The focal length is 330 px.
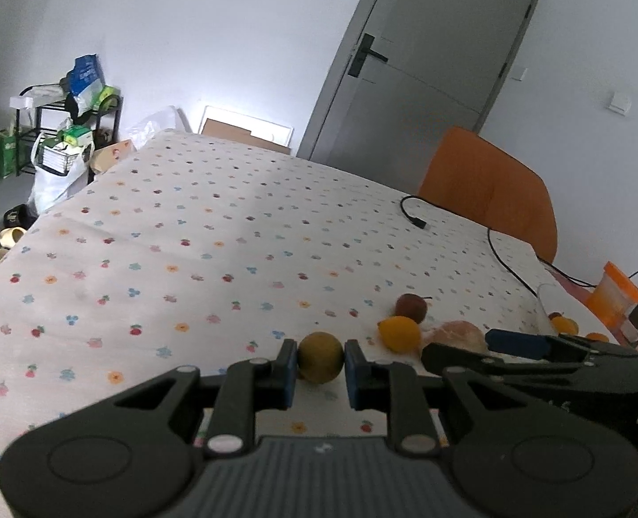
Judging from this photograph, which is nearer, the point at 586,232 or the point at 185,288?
the point at 185,288

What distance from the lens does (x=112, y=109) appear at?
1.316 metres

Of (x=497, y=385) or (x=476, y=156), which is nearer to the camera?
(x=497, y=385)

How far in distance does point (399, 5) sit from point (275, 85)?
2.474ft

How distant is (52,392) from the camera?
0.102m

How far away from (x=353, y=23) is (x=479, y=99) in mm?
792

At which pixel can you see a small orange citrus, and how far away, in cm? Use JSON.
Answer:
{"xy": [399, 333], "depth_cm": 20.6}

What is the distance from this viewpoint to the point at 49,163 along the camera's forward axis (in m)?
1.075

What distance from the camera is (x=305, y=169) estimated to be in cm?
44.9

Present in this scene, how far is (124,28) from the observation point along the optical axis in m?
1.156

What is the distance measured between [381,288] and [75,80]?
170.2 cm

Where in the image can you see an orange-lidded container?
(615, 292)

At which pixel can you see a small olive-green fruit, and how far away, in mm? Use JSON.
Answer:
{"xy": [320, 355], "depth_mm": 142}

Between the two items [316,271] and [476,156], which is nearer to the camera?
[316,271]

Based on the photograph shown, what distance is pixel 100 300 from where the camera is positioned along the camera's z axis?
0.155 m

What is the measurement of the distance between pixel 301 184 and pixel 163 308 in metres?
0.263

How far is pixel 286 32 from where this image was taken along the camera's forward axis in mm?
1307

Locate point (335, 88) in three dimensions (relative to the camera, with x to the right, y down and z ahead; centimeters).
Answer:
(7.9, -83.9, 147.3)

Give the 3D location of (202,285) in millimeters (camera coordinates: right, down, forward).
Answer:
(-73, 16, 198)

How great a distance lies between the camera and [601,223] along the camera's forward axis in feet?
2.709

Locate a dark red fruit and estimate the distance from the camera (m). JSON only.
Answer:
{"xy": [411, 307], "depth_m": 0.236}
